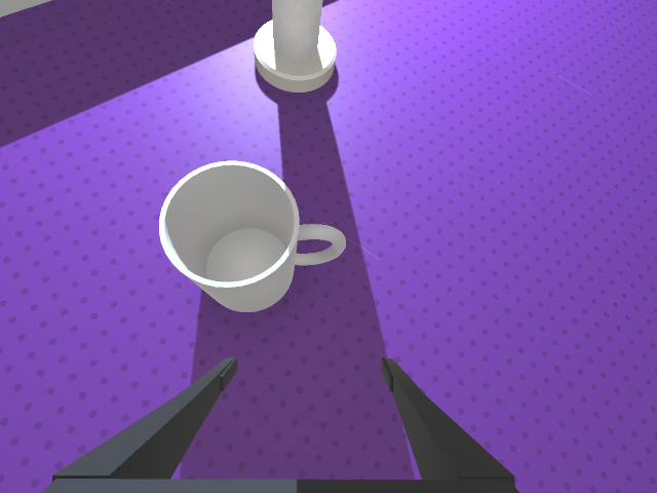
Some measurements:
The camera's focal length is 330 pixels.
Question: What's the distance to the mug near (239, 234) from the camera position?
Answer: The distance from the camera to the mug near (239, 234) is 0.305 metres.

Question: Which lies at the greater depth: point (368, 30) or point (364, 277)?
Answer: Depth comparison of point (368, 30) and point (364, 277): the farther is point (368, 30).

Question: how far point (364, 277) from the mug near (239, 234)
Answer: The mug near (239, 234) lies at a distance from point (364, 277) of about 0.122 metres.

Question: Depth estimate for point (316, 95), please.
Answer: The distance between the lens and point (316, 95) is 0.369 metres.

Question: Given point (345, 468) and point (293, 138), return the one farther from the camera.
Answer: Checking point (345, 468) against point (293, 138), the farther from the camera turns out to be point (293, 138).

